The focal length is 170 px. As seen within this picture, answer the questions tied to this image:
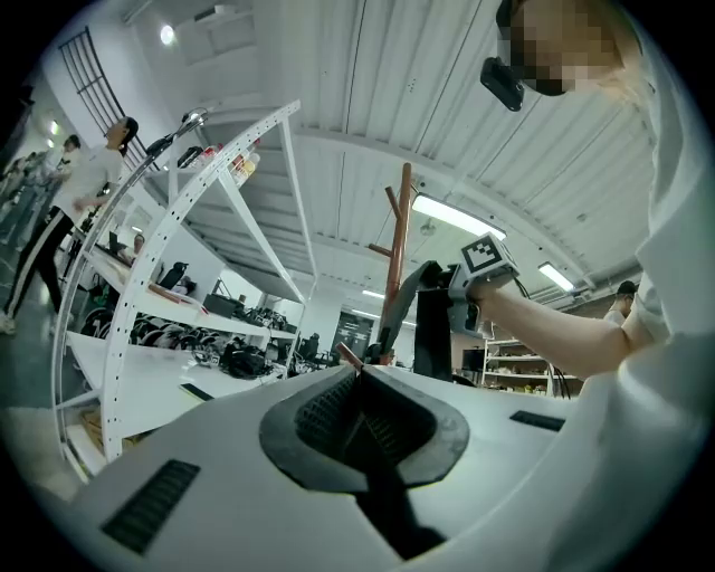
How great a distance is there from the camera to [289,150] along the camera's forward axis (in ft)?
2.193

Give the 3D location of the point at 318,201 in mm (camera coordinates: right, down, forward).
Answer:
(-582, -1267, 2366)

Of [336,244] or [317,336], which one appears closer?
[336,244]

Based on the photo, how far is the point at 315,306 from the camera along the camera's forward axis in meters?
5.304

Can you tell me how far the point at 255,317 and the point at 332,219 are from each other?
2079mm

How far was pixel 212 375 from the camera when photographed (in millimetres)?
748

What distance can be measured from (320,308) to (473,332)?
208.68 inches

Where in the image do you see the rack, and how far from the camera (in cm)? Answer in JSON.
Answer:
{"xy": [398, 257], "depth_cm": 41.2}

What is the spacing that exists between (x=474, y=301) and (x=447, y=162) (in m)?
1.872

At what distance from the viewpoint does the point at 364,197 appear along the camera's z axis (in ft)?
6.976

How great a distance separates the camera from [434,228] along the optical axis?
1.815 metres

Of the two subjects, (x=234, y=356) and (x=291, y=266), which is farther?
(x=291, y=266)

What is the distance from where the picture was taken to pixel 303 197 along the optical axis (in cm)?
231.5

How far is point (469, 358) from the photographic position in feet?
14.613

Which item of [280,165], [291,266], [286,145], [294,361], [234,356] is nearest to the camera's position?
[286,145]

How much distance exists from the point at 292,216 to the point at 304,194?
141.1 centimetres

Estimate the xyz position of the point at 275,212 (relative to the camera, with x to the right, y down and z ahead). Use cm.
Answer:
(-62.8, -55.6, 116.1)

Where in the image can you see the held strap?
(431,312)

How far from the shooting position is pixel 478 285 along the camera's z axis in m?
0.221
